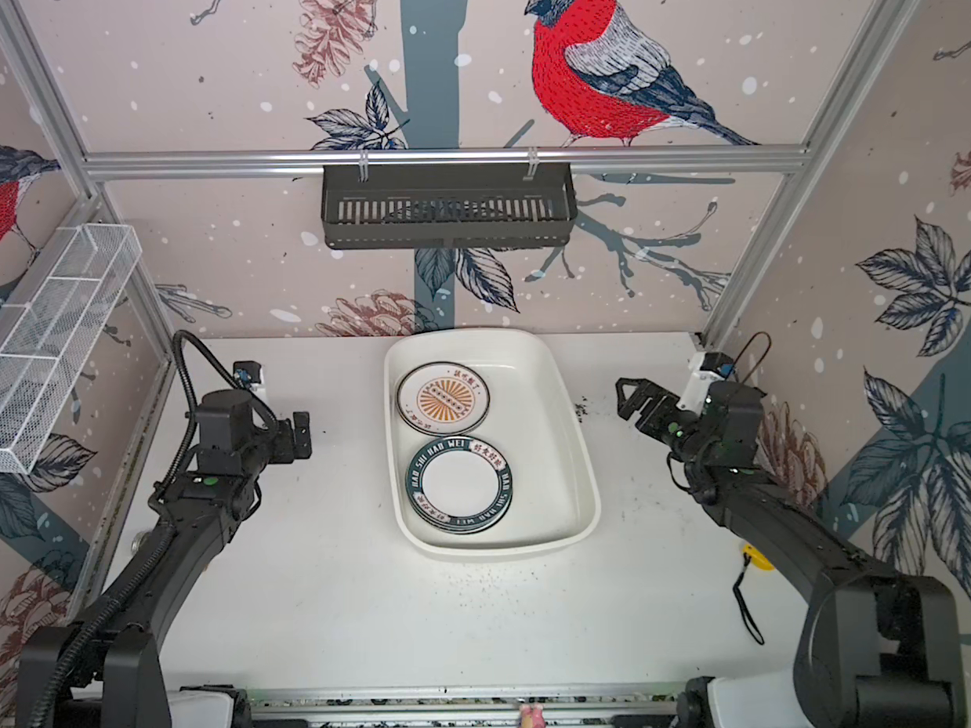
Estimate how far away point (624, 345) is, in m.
1.231
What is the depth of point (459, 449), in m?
1.021
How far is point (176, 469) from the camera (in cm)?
65.4
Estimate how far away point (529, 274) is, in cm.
116.4
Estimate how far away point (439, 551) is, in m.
0.854
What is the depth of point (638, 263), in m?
1.136
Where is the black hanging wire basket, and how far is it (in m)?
(408, 216), 1.073 m
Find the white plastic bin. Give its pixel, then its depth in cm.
(556, 505), 96.7 cm
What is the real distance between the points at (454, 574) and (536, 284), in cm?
61.2
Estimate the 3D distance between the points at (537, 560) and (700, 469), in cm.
32.2
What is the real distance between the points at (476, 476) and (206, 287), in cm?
66.9
